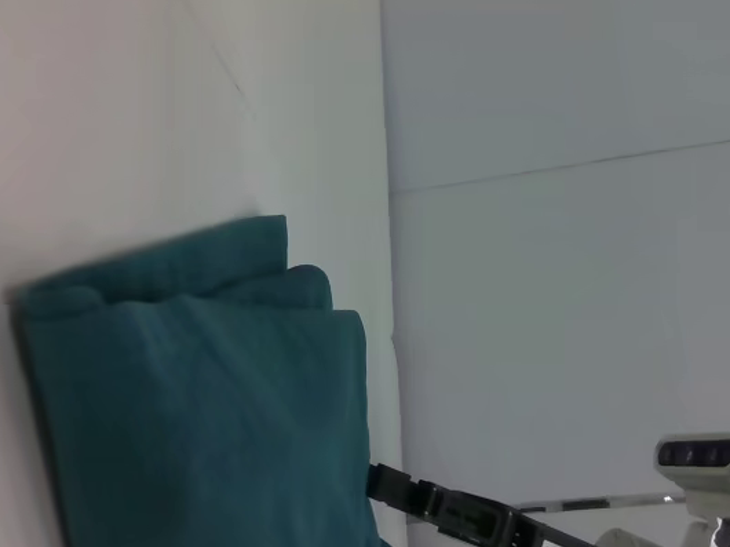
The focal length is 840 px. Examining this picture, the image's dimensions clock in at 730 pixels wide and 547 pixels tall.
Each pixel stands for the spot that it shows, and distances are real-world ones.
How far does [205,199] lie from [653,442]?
57.6 cm

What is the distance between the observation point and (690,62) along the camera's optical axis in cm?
94.1

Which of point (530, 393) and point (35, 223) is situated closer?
point (35, 223)

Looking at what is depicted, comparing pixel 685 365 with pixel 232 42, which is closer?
pixel 232 42

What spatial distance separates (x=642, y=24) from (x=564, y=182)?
0.21 metres

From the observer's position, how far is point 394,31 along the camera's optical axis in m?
1.09

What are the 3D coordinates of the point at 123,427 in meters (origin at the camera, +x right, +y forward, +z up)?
(-0.079, 0.276, -0.051)

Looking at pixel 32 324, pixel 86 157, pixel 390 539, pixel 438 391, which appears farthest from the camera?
pixel 438 391

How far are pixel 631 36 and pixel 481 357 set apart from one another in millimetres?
412

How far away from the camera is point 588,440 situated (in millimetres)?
841

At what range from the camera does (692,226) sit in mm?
881

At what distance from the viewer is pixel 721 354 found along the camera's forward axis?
0.83 m

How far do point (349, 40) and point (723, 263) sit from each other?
44.8cm

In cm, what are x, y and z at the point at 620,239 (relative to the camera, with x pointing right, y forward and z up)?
(27.3, 89.8, 3.7)

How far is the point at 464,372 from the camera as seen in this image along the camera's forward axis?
0.90 meters

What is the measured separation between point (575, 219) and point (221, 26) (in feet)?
1.76

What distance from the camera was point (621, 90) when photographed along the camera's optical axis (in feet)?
3.13

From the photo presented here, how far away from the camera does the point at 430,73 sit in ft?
3.44

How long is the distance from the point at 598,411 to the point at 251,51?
0.52 meters

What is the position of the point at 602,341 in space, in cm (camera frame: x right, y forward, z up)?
(24.6, 86.7, -7.0)

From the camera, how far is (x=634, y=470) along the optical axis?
0.82 meters

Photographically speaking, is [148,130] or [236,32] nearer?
[148,130]

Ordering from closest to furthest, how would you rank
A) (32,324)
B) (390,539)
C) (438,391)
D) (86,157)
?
(32,324)
(86,157)
(390,539)
(438,391)
